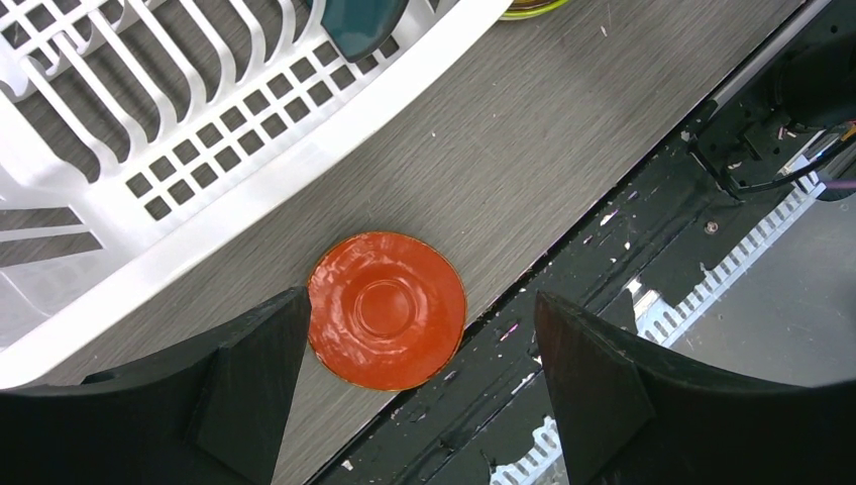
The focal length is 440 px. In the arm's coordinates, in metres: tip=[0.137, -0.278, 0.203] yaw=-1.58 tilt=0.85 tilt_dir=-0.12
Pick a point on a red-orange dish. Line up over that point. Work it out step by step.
Red-orange dish: at (388, 297)
Where the gripper would land: (394, 262)
Gap right in the picture ≈ -0.004 m
Gap up in the picture ≈ -0.026 m
Picture right, in the arm's axes = (cos(yaw), sin(yaw)) = (cos(-1.58), sin(-1.58)) = (-0.009, -1.000)
Picture up, in the arm's axes = (-sin(yaw), cos(yaw)) = (1.000, -0.009)
Move = gap right × picture right + gap up × picture up = -0.004 × (-0.009, -1.000) + (-0.026) × (1.000, -0.009) = (-0.026, 0.004) m
New position = tip + move = (0.137, -0.278) + (-0.026, 0.004) = (0.111, -0.274) m
Length of the move = √((-0.026)² + 0.004²) = 0.026 m
Lined up already (within 0.02 m)? 0.026 ≥ 0.02, so no
